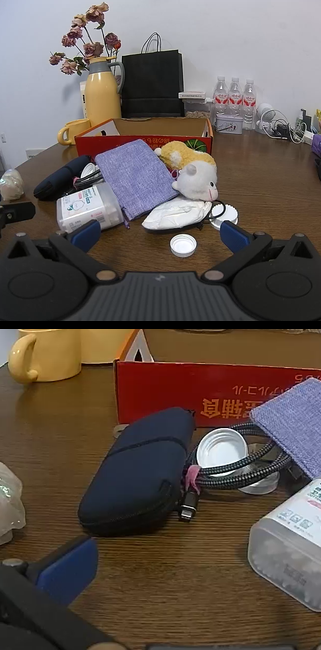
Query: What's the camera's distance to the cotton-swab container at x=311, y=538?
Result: About 20.0 centimetres
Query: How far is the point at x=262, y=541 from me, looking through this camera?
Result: About 21.8 centimetres
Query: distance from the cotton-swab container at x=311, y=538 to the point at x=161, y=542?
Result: About 10.2 centimetres
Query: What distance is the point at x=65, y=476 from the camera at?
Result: About 33.3 centimetres
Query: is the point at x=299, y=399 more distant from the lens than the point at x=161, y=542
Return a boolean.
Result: True
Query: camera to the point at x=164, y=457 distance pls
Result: About 27.2 centimetres
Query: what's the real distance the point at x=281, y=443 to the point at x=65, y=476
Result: About 18.0 centimetres
